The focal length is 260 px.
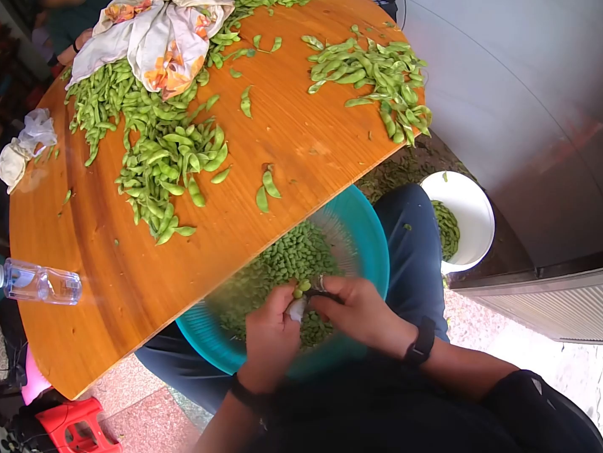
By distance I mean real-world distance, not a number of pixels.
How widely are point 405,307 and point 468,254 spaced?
21.21 inches

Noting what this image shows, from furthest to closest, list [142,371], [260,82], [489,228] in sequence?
[142,371], [489,228], [260,82]

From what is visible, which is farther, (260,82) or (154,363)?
(154,363)

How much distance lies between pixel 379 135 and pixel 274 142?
144 millimetres

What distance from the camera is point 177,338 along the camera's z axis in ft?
1.390

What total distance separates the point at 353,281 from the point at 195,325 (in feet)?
1.099

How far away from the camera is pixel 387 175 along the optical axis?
1.177 meters

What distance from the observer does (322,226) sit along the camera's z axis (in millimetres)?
597

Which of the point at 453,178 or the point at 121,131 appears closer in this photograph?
the point at 121,131

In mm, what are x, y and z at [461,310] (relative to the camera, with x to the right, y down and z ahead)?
(745, 397, 1002)

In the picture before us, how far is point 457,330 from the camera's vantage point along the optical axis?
986 mm

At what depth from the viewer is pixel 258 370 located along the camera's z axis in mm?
276

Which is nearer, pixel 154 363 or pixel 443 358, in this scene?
pixel 443 358

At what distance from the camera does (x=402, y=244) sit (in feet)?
1.529

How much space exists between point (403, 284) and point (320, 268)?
186 mm

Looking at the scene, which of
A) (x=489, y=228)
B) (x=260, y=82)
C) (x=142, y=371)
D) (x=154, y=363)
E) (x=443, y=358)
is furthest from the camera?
(x=142, y=371)

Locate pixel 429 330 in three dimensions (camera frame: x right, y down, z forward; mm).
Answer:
(153, 125, 266)

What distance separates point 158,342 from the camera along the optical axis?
429 millimetres

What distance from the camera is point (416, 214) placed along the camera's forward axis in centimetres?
47.2

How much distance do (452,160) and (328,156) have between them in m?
1.205

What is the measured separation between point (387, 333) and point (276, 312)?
0.132 m

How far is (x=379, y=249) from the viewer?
1.382ft

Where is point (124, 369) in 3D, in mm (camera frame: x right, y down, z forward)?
(-954, 754, 984)
